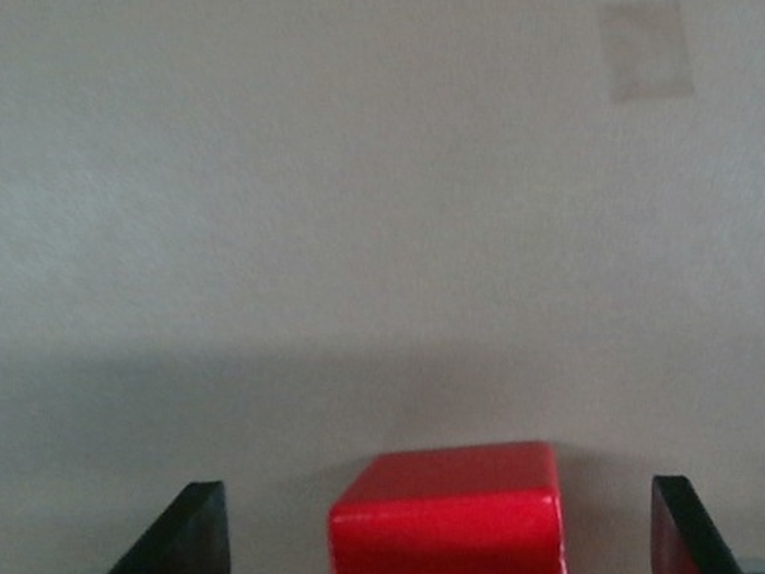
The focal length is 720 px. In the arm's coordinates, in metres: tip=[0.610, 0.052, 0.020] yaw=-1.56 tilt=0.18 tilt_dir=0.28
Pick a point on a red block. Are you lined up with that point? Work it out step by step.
Red block: at (452, 550)
Going straight down, the gripper lands at: (444, 494)
Offset right in the image ≈ 0.003 m
Offset up in the image ≈ -0.007 m
Image right, in the arm's axes = (cos(yaw), sin(yaw)) = (cos(-1.56), sin(-1.56)) = (0.011, -1.000)
Image up, in the arm's axes = (-sin(yaw), cos(yaw)) = (1.000, 0.011)
Move = offset right * image right + offset up * image up = 0.003 * (0.011, -1.000) + (-0.007) * (1.000, 0.011) = (-0.007, -0.003) m
Target = tip + move = (0.610, 0.052) + (-0.007, -0.003) = (0.603, 0.049) m
Distance to move = sqrt((-0.007)^2 + (-0.003)^2) = 0.008 m
Lined up (within 0.02 m)? 0.008 < 0.02, so yes
